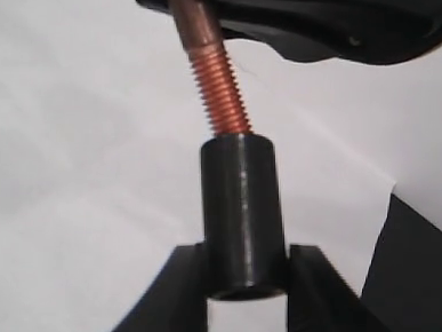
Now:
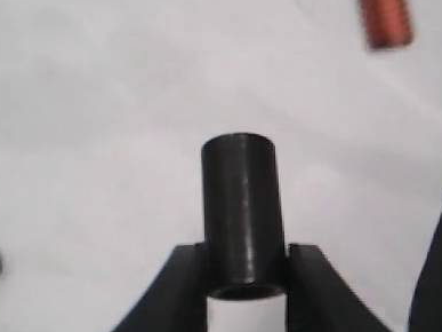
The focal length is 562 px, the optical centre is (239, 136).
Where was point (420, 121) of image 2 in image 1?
[348, 173]
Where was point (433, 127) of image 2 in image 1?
[360, 178]
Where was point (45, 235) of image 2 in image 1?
out of view
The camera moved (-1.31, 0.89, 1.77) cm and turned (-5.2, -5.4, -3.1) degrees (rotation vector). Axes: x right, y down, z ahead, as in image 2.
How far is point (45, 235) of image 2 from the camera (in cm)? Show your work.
In image 1: out of view, so can't triangulate
Estimated depth ≈ 35.1 cm
